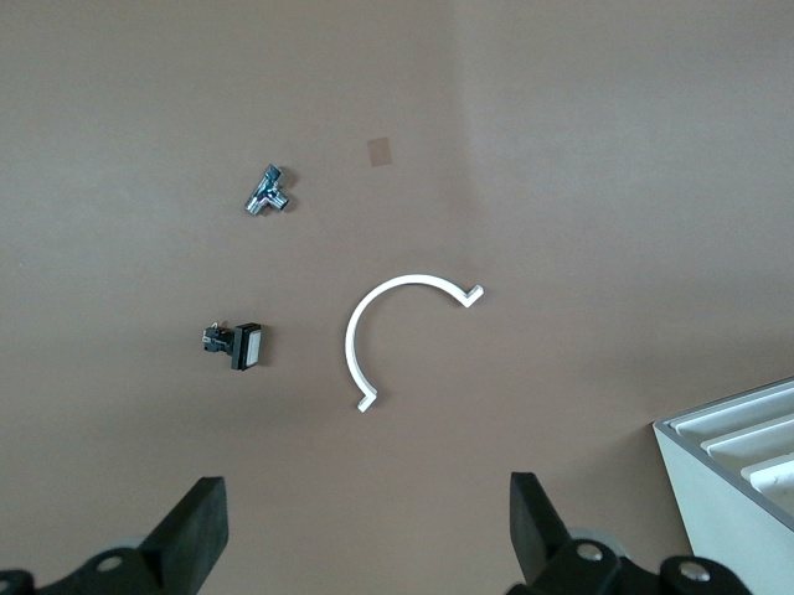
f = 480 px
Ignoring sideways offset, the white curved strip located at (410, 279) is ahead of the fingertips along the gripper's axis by 15 inches.
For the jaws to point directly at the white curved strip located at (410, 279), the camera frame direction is up.
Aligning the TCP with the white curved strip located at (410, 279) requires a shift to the right.
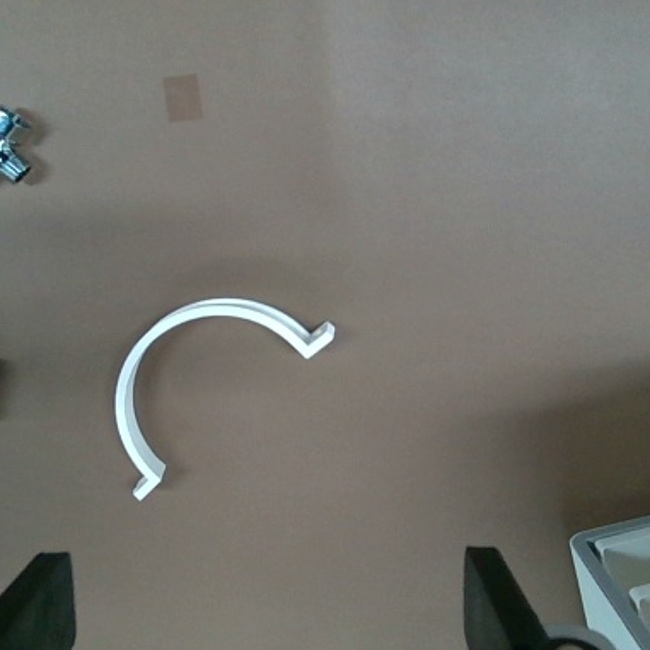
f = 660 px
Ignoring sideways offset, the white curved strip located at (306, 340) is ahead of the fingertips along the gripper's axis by 13 inches.
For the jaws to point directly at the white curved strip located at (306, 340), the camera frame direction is up.
